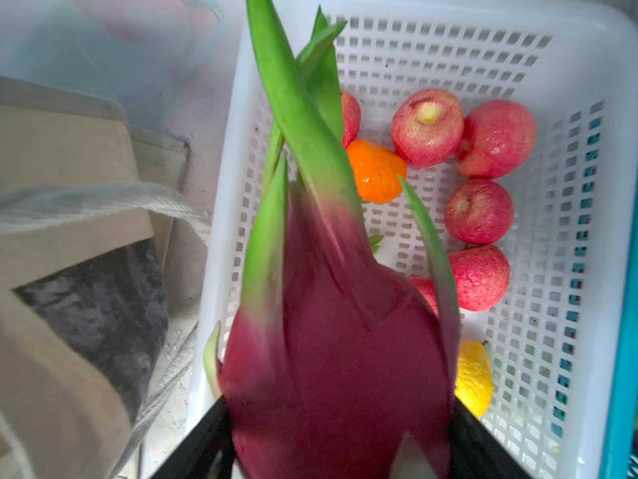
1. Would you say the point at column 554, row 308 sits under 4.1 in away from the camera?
Nope
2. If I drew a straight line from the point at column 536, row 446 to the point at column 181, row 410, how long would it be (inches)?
13.0 in
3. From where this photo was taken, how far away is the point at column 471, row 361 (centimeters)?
21.9 cm
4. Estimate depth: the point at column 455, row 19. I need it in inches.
7.3 in
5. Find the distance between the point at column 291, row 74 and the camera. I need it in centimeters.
7.7 cm
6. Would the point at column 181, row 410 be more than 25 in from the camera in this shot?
Nope
